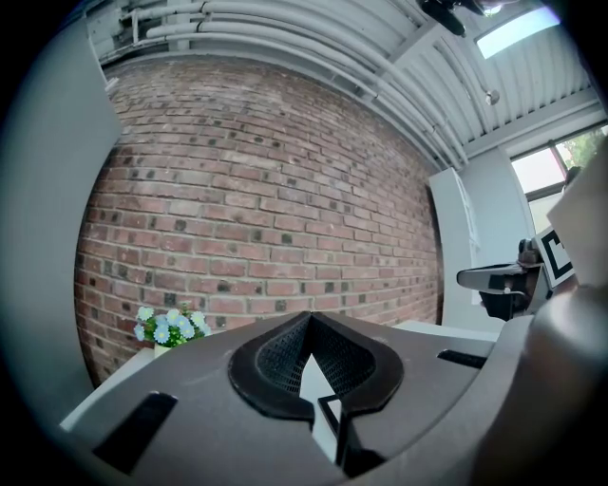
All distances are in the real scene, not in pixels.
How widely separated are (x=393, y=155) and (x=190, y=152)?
131.3 centimetres

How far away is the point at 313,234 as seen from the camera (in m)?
0.55

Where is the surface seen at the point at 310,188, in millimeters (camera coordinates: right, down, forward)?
(18, -227, 581)

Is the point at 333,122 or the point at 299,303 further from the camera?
the point at 333,122

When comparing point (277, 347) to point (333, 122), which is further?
point (333, 122)

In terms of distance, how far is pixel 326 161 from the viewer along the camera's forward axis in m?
0.64

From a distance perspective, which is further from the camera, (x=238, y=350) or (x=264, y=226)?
(x=264, y=226)

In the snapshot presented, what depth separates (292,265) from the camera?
0.50 m

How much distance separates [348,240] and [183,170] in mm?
705

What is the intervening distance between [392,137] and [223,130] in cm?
137.2

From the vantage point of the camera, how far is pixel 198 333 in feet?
0.92

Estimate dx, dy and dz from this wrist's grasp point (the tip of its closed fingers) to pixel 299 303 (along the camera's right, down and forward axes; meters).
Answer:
(-0.030, 0.163, 0.380)

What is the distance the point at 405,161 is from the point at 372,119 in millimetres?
470

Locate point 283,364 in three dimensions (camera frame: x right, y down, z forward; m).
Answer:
(-0.013, 0.073, 0.071)

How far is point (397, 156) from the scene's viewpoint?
38.45 inches

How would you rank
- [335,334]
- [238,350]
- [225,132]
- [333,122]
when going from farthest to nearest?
[333,122] → [225,132] → [335,334] → [238,350]

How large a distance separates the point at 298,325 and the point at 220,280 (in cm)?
41.3

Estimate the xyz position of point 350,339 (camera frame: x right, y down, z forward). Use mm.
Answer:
(23, 51, 66)

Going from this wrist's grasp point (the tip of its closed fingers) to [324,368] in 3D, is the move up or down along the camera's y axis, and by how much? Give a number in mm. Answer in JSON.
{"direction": "down", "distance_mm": 37}

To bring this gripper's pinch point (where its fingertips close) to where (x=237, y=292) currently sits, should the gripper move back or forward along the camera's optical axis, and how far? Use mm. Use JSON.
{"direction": "forward", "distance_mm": 306}

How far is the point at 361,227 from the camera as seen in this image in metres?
0.66

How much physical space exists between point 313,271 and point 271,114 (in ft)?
2.52

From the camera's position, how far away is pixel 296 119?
621 mm

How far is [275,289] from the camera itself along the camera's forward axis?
0.47 metres

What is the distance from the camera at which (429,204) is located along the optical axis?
108.6cm

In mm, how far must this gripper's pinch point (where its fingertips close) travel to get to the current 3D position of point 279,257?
392

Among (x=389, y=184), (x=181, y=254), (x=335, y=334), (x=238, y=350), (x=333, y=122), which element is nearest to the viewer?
(x=238, y=350)
